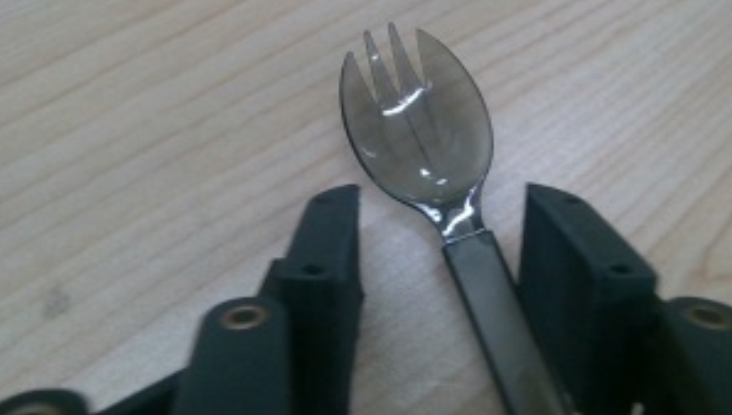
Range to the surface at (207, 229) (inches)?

4.7 in.

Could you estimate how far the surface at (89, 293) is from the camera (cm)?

11.5 cm.

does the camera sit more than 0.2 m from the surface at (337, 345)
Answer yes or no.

No.

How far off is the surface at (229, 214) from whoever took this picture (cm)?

12.1 cm.

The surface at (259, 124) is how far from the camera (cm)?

13.0 cm.

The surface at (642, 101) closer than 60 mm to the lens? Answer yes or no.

No.

